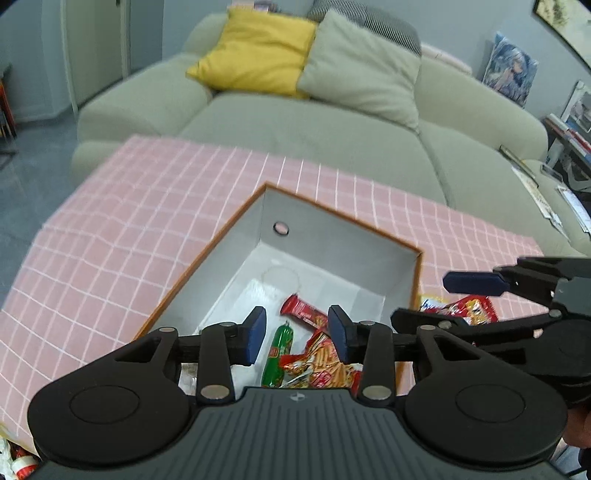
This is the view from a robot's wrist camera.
Q1. Say the depth of the spot at (x=291, y=381). I need it in mm.
A1. 237

Q2. The spot at (x=230, y=140) is less than 2000 mm from camera, true? Return a boolean.
A2. True

Q3. Estimate how far from the lens the spot at (x=316, y=181) is. I need it in mm.
A3. 540

Q4. Distance of the spot at (x=458, y=417) from the lens? I need it in mm.
A4. 45

Q5. Report the depth value at the spot at (x=108, y=390). I need it in mm.
A5. 51

Q6. The spot at (x=361, y=333) closer than the spot at (x=505, y=305)? Return a boolean.
A6. True

Q7. Now find how far the spot at (x=230, y=140) is from the spot at (x=291, y=381). I need it in mm.
A7. 549

